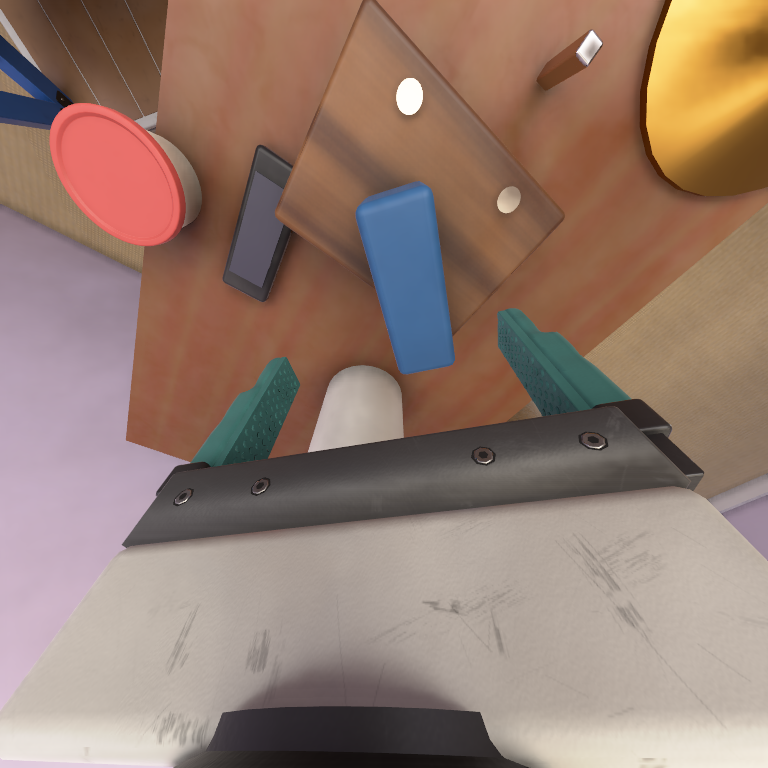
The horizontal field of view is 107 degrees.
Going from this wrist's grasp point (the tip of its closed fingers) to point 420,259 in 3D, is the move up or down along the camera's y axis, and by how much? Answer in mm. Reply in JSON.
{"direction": "up", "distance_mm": 57}

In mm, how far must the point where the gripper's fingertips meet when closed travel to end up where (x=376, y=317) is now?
210

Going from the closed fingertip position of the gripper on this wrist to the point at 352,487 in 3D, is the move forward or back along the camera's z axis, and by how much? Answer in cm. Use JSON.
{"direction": "back", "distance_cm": 9.2}

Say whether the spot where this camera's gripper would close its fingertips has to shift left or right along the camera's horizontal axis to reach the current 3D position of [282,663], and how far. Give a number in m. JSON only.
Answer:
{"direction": "left", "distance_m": 0.017}

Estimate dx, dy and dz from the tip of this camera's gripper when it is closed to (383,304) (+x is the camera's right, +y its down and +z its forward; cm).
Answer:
(-0.3, -3.6, 3.8)

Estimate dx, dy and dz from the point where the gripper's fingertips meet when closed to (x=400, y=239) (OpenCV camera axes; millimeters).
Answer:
(6, -66, 13)

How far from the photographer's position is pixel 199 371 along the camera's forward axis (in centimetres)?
40.5

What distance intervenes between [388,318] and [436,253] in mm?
50

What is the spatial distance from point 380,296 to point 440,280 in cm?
4.0

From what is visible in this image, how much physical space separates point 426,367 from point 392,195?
0.114 m

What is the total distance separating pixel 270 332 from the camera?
0.367 metres

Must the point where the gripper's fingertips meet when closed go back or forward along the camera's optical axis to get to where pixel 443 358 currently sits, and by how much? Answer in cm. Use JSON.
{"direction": "forward", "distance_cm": 6.1}

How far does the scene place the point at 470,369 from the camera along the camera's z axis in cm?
39.3

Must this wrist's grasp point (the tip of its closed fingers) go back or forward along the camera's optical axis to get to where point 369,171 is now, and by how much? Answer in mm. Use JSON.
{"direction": "forward", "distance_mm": 43}

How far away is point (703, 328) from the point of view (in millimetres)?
1107

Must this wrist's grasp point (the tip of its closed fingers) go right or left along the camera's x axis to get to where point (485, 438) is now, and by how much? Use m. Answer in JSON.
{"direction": "right", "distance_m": 0.019}

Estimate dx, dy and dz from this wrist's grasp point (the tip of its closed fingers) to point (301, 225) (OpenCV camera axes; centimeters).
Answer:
(-6.6, -10.3, 6.3)

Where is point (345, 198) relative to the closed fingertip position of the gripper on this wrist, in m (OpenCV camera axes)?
(-0.031, -0.116, 0.053)

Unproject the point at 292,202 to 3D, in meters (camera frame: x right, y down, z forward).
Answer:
(-0.067, -0.132, 0.206)

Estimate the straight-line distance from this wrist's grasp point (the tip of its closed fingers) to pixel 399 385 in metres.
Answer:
0.261
